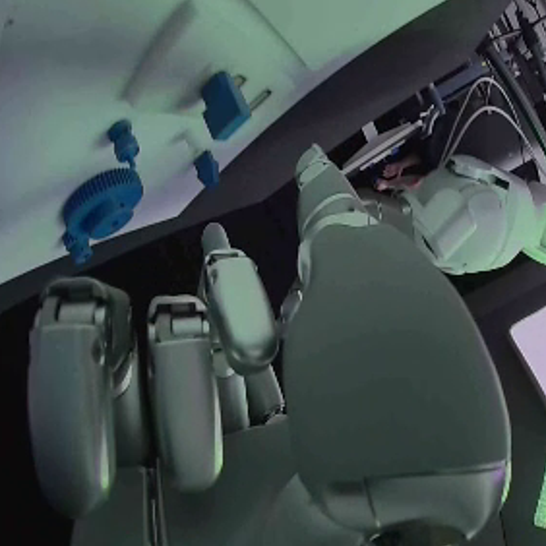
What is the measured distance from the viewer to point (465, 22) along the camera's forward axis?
216 millimetres

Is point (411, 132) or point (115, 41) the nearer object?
point (115, 41)

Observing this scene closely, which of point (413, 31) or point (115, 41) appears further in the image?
point (413, 31)

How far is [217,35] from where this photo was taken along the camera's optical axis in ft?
0.333

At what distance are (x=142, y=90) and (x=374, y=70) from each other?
272 mm

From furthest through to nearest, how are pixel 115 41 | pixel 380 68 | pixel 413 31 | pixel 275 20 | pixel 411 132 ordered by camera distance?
pixel 411 132 → pixel 380 68 → pixel 413 31 → pixel 275 20 → pixel 115 41

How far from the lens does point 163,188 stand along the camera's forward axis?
0.772 feet

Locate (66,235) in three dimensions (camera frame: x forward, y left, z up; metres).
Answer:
(0.169, 0.163, 0.023)

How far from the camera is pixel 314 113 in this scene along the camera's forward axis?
0.997 feet

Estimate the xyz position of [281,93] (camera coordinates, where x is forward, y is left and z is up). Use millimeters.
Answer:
(191, -6, 116)

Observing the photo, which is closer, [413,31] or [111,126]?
[111,126]

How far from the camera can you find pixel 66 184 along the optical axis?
12.7cm

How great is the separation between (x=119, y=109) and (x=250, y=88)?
3.30 inches

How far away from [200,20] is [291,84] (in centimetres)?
11.4

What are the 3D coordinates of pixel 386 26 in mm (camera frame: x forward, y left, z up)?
(160, -88, 159)

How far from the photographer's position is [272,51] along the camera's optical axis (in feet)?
0.449

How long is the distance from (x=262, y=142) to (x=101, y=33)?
9.54 inches

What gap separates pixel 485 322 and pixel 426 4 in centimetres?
287.2

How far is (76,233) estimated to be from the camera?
6.23 inches

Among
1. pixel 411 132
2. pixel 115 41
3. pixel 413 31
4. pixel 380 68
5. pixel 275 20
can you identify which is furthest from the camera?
pixel 411 132

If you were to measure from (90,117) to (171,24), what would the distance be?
53 mm

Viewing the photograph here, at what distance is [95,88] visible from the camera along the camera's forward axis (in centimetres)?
8.8

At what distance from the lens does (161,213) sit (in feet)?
0.967
